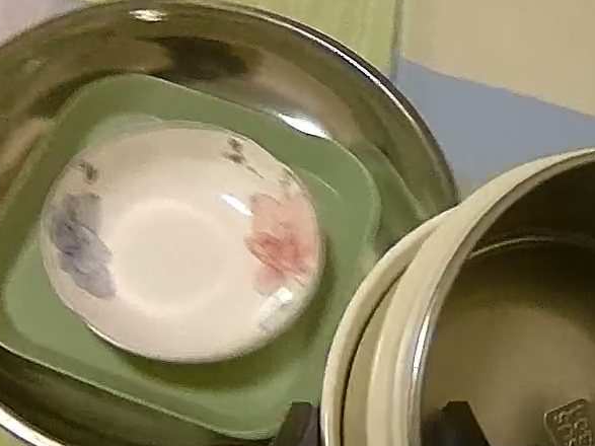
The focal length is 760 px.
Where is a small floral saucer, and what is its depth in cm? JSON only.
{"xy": [182, 241], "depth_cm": 28.8}
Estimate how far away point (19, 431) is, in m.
0.206
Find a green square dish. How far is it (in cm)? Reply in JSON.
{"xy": [239, 397], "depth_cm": 26.0}
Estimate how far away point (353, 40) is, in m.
0.379
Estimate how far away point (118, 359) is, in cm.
25.5
